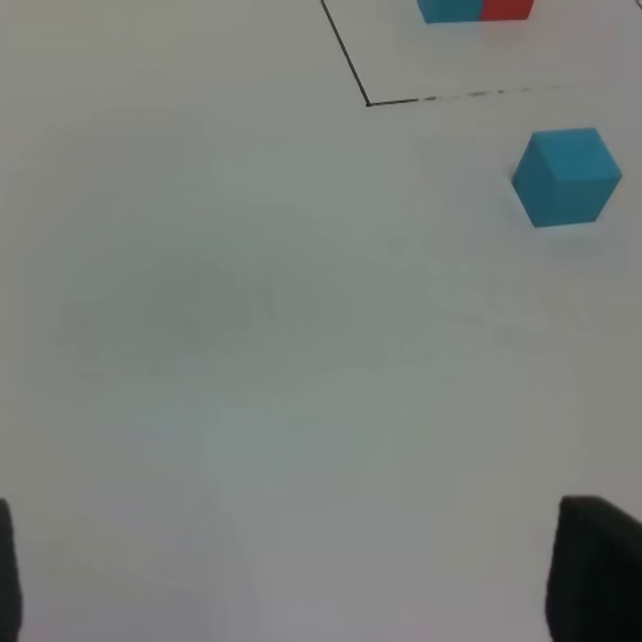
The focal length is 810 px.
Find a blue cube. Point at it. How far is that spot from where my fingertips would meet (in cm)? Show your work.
Where the fingertips would meet: pixel (291, 523), depth ≈ 12.4 cm
Blue cube: pixel (566, 175), depth ≈ 44.4 cm
Ahead = object depth - fingertip depth = 44.4 - 12.4 = 32.0 cm
Right of the fingertips ≈ 15.8 cm
Down from the fingertips ≈ -11.2 cm
Straight-line distance = sqrt(ahead^2 + right^2 + down^2) = sqrt(32.0^2 + 15.8^2 + (-11.2)^2) = 37.4 cm
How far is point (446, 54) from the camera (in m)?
0.552
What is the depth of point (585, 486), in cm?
37.7
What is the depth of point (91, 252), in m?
0.423
